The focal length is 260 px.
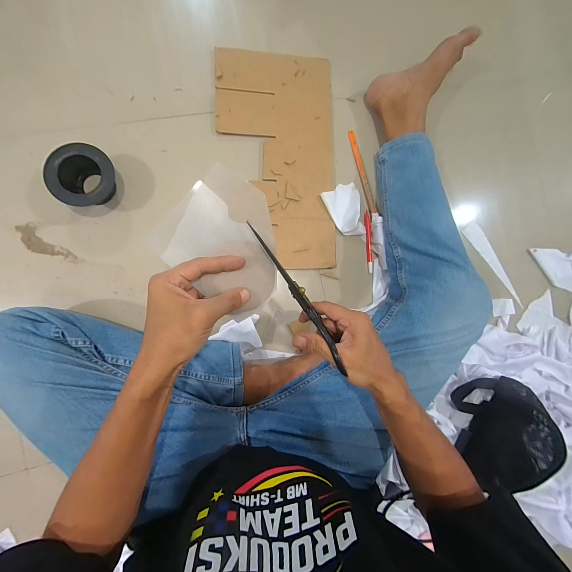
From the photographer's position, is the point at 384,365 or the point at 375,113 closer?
the point at 384,365

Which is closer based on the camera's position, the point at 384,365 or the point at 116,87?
the point at 384,365

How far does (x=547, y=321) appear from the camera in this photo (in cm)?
62.4

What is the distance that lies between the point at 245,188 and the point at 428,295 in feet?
1.14

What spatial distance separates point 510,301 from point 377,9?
767mm

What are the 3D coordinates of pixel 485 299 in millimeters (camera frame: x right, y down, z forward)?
(328, 23, 433)

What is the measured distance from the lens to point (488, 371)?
0.57 meters

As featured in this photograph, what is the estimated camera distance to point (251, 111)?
545 millimetres

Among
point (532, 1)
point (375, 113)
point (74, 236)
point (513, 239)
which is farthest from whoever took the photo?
point (532, 1)

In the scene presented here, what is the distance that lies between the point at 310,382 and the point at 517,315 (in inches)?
21.11

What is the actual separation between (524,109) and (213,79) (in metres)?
0.74

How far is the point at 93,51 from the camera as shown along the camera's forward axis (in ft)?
1.72

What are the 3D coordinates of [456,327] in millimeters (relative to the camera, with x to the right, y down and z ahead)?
(270, 66, 415)

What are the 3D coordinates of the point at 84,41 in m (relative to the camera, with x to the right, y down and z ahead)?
(-0.401, -0.486, 0.522)

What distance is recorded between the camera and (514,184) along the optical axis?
24.23 inches

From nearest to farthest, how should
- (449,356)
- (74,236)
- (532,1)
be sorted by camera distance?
(449,356), (74,236), (532,1)

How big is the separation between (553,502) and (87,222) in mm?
1138

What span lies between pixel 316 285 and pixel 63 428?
1.515 feet

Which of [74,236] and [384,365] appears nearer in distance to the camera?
[384,365]

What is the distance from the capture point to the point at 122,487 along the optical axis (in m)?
0.27

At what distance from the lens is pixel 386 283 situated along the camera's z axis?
0.56m

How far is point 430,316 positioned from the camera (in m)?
0.43

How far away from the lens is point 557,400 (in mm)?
605
